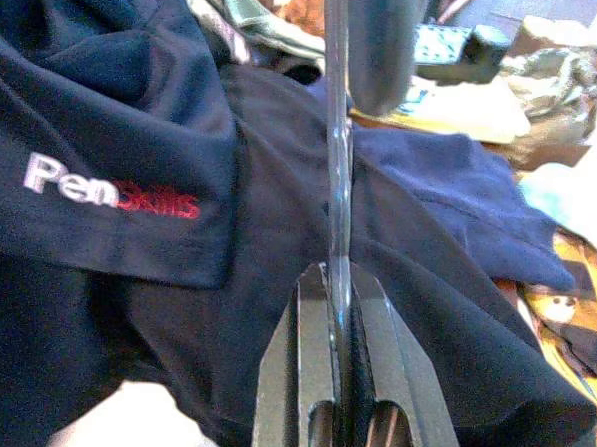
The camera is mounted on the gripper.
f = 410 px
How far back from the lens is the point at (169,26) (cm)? about 19.4 cm
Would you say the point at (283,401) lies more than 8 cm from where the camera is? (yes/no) no
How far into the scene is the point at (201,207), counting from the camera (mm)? about 153 mm
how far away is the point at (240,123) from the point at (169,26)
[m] about 0.058 m
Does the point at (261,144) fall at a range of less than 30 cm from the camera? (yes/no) yes
